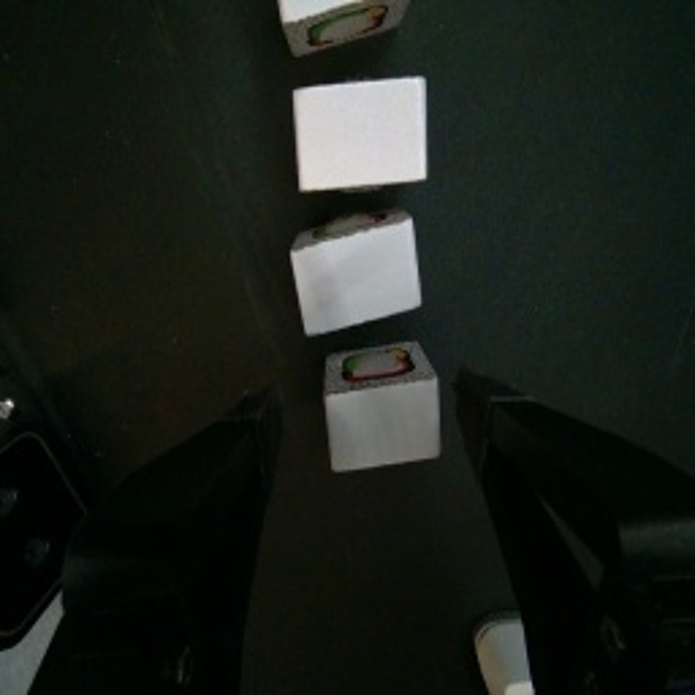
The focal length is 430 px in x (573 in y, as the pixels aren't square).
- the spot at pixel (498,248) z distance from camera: 7 inches
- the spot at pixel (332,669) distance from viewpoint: 8 inches
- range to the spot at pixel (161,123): 6 inches
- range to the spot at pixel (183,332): 7 inches
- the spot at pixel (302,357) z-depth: 7 inches
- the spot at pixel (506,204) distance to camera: 7 inches
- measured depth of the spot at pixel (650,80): 6 inches
